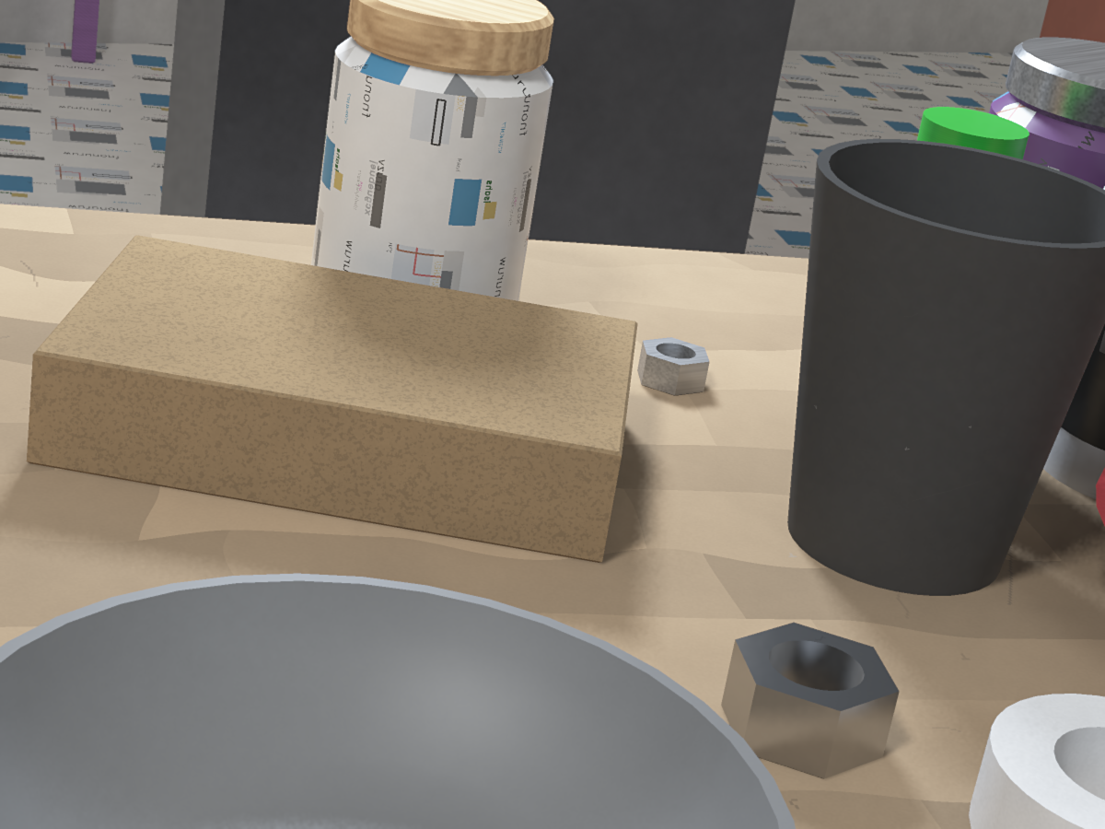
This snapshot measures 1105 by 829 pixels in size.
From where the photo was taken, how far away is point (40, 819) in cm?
36.7

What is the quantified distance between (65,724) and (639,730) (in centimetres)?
10.7

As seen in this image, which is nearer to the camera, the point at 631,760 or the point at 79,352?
the point at 631,760

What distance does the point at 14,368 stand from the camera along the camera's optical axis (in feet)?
1.878

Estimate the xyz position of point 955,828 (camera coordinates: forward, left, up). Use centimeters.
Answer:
(43.4, -8.3, -8.6)

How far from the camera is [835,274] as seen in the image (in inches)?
20.04

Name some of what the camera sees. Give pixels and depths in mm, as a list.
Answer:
- box [340, 396]: 512 mm
- cup [936, 356]: 498 mm

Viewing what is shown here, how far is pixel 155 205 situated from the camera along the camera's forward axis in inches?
106.52

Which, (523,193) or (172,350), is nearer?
(172,350)

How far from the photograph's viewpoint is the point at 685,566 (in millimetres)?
526

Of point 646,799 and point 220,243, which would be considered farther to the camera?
point 220,243

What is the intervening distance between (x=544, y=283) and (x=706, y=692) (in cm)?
25.8

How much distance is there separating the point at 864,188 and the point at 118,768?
0.259 meters

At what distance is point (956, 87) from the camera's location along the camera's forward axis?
404.5 centimetres

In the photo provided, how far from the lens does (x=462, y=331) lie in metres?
0.565

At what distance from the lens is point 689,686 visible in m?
0.471

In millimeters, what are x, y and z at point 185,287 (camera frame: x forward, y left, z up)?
(563, 98, 34)

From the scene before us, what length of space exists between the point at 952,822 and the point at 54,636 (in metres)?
0.187
